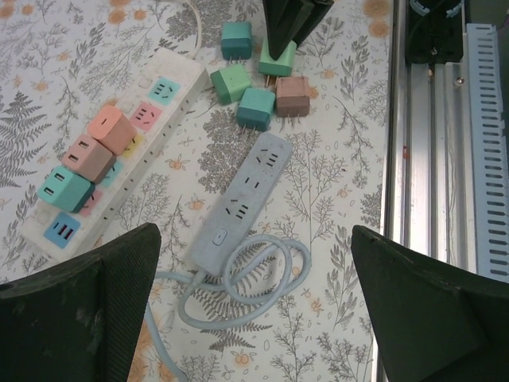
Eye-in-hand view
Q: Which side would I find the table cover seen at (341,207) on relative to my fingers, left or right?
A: Right!
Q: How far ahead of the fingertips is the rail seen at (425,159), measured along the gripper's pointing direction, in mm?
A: I'd say 193mm.
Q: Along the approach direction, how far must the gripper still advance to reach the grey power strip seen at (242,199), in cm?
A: 13.9cm in the pointing direction.
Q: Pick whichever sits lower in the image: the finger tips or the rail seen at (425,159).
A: In the image, the finger tips appear lower than the rail seen at (425,159).
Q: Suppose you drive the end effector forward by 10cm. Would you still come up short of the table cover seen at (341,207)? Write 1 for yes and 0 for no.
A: 1
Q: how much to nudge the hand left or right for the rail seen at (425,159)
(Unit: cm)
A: Something like 20.8cm right.
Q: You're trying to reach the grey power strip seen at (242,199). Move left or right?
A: I'm going with left.
